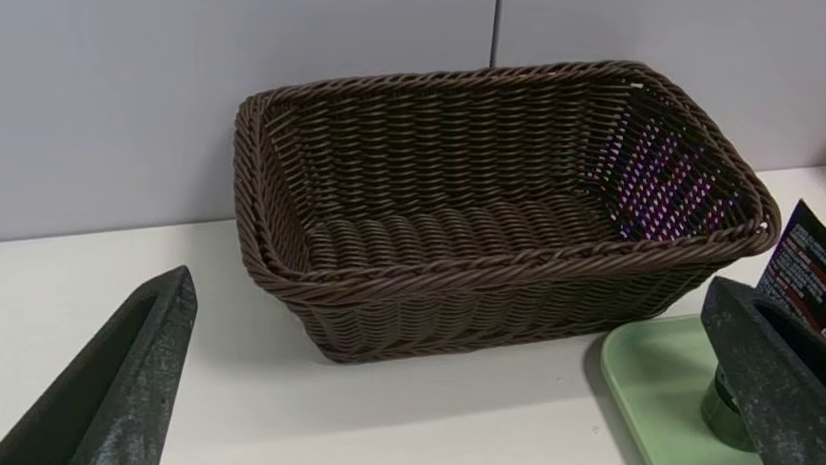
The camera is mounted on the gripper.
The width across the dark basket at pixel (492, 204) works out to 190 mm.
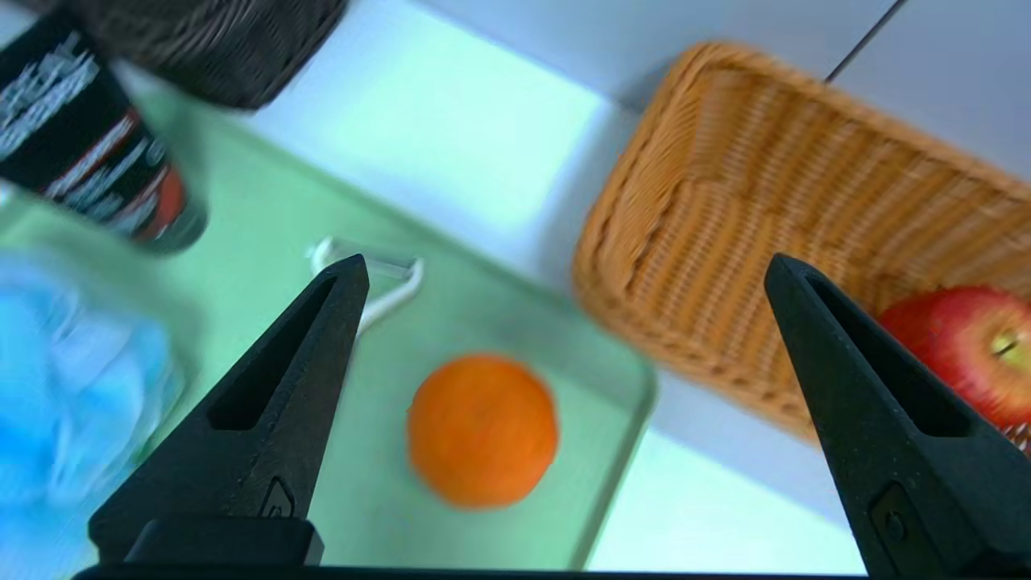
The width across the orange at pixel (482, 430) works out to 68 mm.
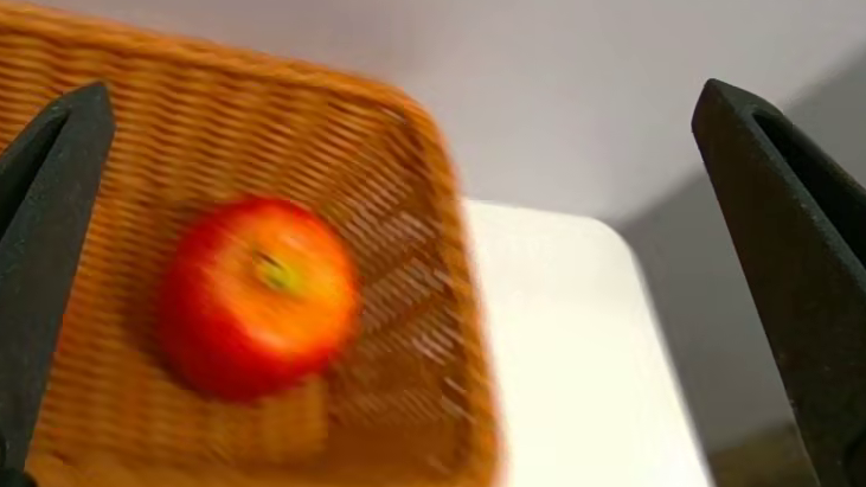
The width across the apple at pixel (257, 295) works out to 77 mm.
